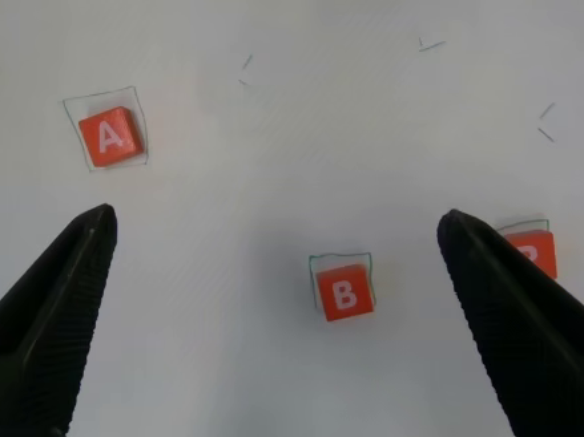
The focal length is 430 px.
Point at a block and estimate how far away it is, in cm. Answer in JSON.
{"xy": [108, 128], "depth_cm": 26.3}
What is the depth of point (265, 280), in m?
0.28
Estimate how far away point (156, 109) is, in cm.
27.5
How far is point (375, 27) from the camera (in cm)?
25.8
